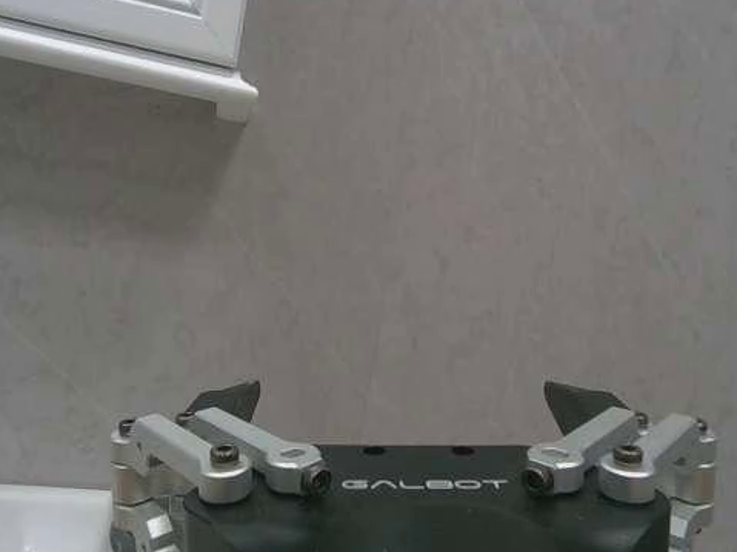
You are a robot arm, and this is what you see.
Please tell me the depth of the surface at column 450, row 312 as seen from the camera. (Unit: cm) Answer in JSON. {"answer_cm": 61}
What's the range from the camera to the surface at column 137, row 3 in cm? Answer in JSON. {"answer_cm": 42}
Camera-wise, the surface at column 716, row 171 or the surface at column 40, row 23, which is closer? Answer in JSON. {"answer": "surface at column 40, row 23"}
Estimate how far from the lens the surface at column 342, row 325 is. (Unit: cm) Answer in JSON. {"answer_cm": 59}
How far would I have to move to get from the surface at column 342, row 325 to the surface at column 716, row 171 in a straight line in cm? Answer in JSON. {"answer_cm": 46}
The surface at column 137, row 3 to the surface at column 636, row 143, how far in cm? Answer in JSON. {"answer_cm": 51}
